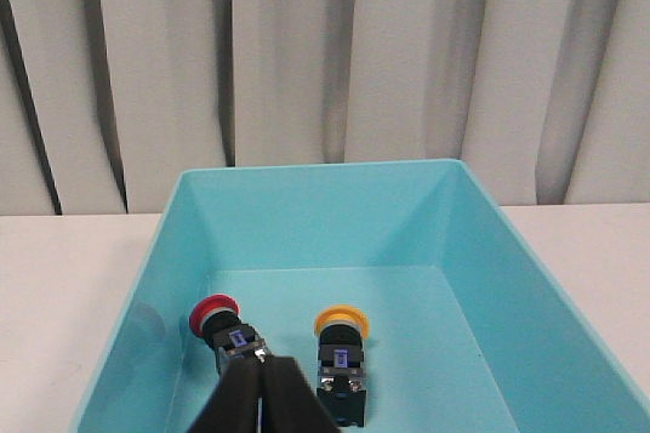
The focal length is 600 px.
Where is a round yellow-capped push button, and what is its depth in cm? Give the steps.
Location: (338, 313)
Edge pixels: (316, 319), (368, 322)
Apparent size = √((368 - 316)² + (322 - 319)²) = 52 px
True size ≈ 3.7 cm
Depth = focal length · true size / apparent size = 600 · 3.7 / 52 = 42.7 cm
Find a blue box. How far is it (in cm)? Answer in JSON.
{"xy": [508, 422], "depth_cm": 37.2}
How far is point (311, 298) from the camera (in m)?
0.516
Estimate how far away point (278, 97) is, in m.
0.609
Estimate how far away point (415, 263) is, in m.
0.551
